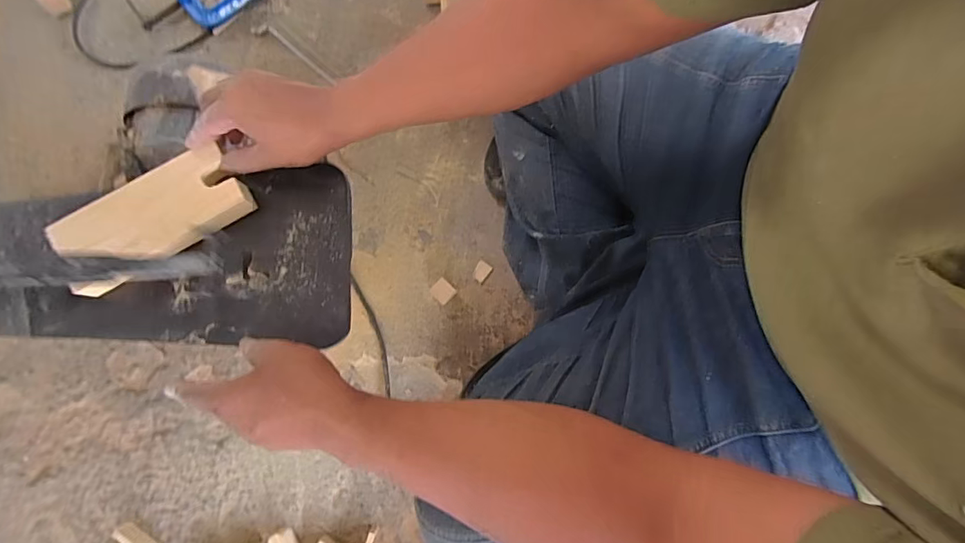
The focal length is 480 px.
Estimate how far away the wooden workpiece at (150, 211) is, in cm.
45.3
